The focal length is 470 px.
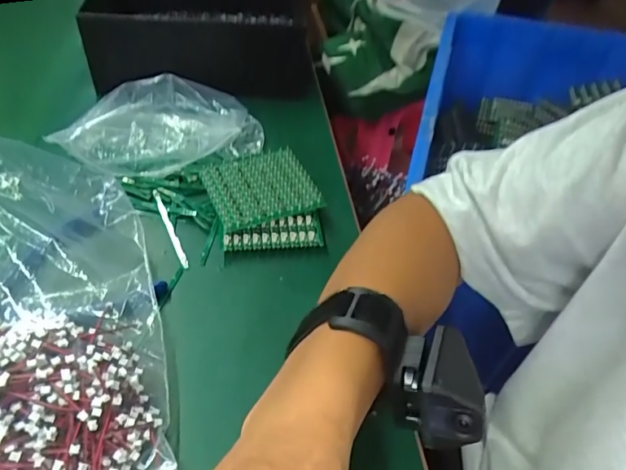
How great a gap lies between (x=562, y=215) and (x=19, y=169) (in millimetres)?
342

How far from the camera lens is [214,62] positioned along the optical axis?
0.78 meters

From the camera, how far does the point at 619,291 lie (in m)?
0.27

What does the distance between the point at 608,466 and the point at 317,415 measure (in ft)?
0.62

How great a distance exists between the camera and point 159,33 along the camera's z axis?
0.47 metres

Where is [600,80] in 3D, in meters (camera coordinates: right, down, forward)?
(0.579, -0.312, 0.955)

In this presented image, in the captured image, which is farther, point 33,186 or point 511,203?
point 33,186

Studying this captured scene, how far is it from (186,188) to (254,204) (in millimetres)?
75

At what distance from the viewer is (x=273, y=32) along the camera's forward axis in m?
0.60

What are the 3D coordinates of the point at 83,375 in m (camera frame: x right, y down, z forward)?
(-0.127, 0.078, 0.262)

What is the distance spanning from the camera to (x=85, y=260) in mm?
338

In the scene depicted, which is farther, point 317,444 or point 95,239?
point 95,239

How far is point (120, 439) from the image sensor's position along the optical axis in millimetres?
256

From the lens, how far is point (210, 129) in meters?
0.44

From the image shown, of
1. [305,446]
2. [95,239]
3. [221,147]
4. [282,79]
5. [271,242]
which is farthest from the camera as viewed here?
[282,79]

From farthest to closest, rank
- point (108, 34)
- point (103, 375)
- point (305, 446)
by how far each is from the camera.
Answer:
point (108, 34), point (103, 375), point (305, 446)

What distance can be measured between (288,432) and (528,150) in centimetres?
22.6

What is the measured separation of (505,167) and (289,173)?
18.5cm

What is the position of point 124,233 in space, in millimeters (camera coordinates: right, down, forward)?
(-143, -1, 361)

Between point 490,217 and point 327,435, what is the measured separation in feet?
0.61

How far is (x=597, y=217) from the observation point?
0.26 meters

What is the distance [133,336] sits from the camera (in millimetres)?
312

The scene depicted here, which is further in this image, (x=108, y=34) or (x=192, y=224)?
(x=108, y=34)
